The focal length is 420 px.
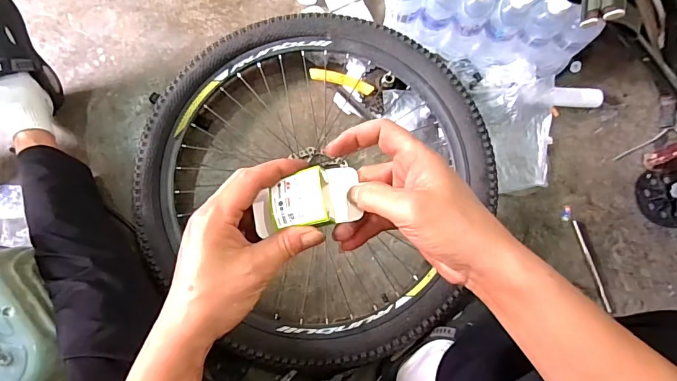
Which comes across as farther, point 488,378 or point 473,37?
point 473,37

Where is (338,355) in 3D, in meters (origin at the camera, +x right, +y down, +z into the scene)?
(0.000, 0.279, 0.706)

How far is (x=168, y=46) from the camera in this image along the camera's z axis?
0.893 metres

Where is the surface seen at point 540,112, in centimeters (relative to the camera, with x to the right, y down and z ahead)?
(40.0, -15.6, 85.8)

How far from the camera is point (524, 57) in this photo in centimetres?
83.5

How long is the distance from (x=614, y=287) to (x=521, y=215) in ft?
0.711

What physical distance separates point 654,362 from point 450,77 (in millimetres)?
618

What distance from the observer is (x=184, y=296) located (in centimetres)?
28.9

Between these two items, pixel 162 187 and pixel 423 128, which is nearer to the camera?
pixel 162 187

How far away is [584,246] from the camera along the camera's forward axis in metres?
0.840

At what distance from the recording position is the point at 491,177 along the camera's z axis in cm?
76.4

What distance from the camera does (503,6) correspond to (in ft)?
2.430

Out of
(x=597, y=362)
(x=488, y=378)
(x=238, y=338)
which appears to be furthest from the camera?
(x=238, y=338)

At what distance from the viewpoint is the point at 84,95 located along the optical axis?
0.862 meters

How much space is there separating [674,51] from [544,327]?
0.921 meters

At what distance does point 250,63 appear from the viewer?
2.700 ft

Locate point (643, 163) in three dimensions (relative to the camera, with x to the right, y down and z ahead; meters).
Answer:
(0.611, -0.054, 0.875)

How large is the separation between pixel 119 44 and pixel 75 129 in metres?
0.206

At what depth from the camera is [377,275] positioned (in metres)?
0.811

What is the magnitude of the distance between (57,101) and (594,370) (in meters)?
0.973

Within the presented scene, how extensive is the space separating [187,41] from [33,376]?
26.81 inches

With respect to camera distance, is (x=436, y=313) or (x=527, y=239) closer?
(x=436, y=313)

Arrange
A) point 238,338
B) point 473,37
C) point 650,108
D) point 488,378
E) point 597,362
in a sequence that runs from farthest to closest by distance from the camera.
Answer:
point 650,108 → point 473,37 → point 238,338 → point 488,378 → point 597,362
